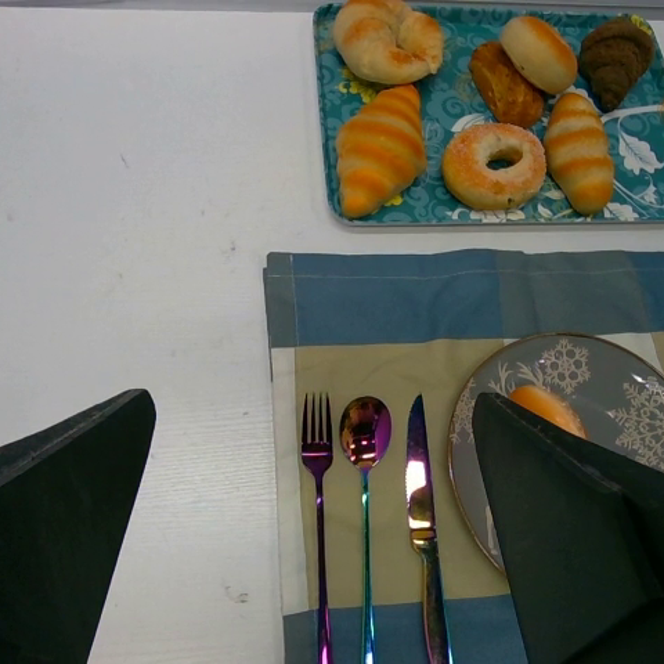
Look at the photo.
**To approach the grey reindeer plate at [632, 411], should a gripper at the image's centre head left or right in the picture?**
Right.

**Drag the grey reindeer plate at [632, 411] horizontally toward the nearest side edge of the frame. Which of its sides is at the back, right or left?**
Left.

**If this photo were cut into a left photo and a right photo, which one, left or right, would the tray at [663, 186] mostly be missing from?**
Left.

